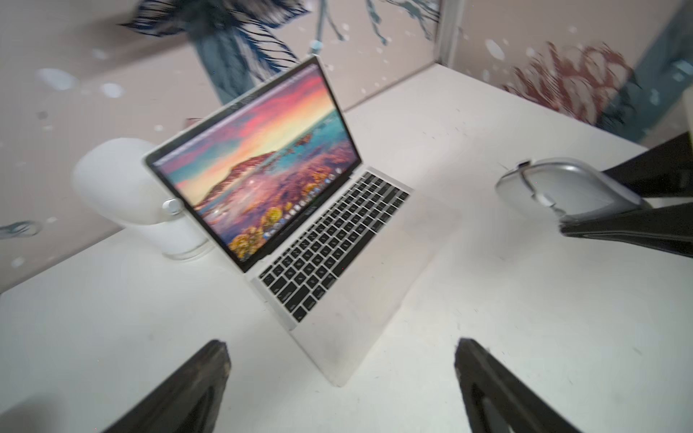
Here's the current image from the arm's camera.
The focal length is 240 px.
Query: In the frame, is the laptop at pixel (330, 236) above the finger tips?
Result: yes
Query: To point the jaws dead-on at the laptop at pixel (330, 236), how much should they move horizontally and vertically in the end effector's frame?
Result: left: 2.0 cm and down: 13.6 cm
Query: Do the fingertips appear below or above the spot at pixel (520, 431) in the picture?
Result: above
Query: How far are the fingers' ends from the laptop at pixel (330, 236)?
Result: 32.3 cm
